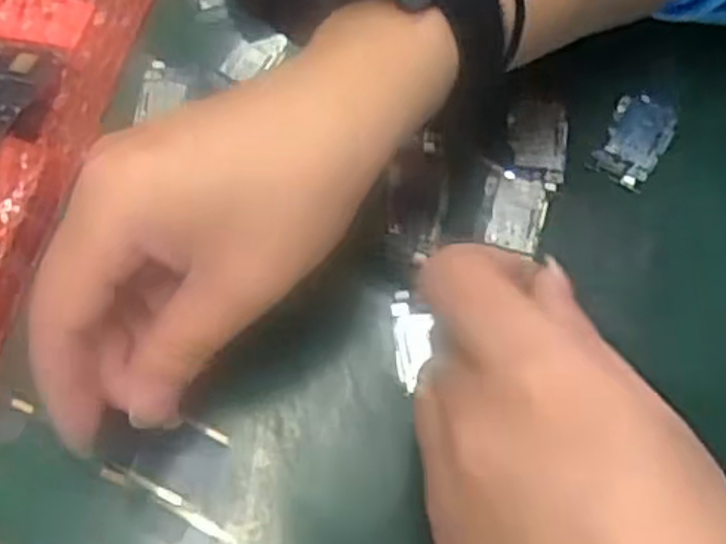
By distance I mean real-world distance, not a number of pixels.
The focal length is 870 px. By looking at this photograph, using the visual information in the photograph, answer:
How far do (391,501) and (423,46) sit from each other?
5.54 inches

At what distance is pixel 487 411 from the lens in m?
0.202

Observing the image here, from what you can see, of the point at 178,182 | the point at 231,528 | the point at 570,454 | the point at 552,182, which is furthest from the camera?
the point at 552,182

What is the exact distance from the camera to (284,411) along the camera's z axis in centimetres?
28.9

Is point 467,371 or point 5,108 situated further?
point 5,108

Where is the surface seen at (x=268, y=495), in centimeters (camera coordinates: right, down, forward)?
(-3.0, 7.1, 27.8)

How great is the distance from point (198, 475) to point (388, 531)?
6.2 cm

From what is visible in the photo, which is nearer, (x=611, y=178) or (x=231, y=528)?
(x=231, y=528)

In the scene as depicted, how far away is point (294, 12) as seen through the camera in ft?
0.928

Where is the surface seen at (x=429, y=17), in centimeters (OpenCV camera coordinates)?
(1.9, -7.3, 24.6)

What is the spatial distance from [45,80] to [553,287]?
0.681 ft

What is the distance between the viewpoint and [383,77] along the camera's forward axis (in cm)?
24.4

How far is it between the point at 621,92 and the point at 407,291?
0.388 feet

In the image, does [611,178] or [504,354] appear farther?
[611,178]

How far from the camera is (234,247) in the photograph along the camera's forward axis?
0.764 ft

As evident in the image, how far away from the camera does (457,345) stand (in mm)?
209

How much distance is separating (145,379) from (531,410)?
4.32 inches

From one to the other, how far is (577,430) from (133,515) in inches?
5.78

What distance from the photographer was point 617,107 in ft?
1.114

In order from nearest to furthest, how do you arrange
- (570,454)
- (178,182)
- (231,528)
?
(570,454)
(178,182)
(231,528)

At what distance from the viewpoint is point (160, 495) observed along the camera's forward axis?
0.274m

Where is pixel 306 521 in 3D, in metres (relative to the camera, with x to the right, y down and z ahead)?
(-0.018, 0.078, 0.276)

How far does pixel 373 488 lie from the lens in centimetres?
28.1
